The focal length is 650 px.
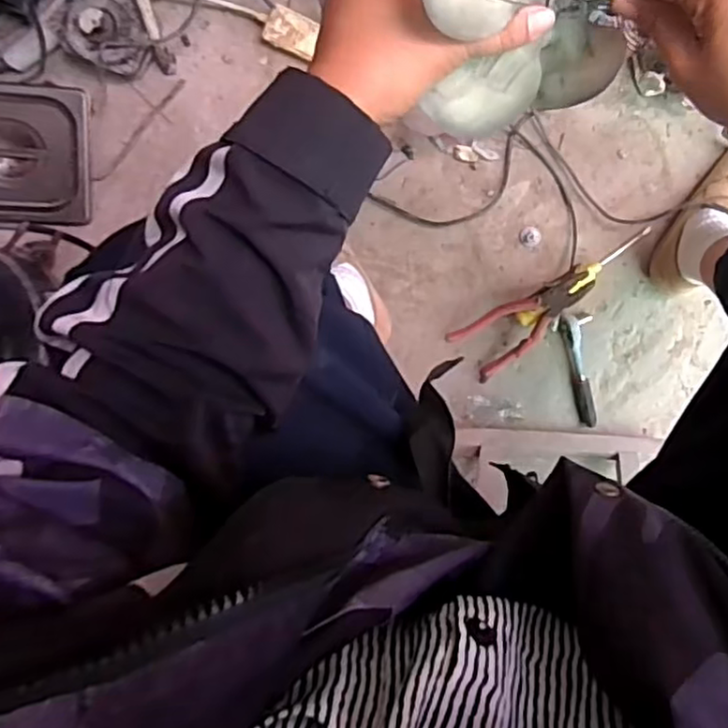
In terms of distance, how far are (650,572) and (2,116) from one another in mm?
835

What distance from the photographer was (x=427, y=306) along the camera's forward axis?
826 mm

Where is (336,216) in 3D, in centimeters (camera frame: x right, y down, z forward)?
(-1.0, -7.6, 32.6)

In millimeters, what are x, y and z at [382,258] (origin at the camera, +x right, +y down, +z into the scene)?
(31, -140, 817)

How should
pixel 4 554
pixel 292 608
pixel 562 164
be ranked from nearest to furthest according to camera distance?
pixel 292 608, pixel 4 554, pixel 562 164

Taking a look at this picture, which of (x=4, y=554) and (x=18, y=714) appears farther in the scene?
(x=4, y=554)

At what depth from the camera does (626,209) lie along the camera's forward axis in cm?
76.1

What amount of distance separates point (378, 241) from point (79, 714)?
2.189 feet

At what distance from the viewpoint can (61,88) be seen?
0.788 meters

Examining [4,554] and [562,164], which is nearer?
[4,554]

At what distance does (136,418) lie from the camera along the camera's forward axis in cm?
32.5

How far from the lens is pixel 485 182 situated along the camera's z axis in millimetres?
778

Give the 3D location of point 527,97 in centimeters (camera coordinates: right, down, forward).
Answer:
(9.6, -15.7, 34.7)

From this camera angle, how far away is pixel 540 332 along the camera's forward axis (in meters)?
0.788

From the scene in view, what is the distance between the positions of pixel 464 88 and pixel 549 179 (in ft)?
1.563

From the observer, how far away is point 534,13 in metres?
0.299

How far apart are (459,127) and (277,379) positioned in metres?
0.169

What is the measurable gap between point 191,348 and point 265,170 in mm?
86

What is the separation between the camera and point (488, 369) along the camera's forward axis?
827 mm

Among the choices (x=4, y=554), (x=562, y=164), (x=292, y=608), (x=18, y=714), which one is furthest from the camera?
(x=562, y=164)

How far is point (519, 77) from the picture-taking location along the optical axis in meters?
0.336
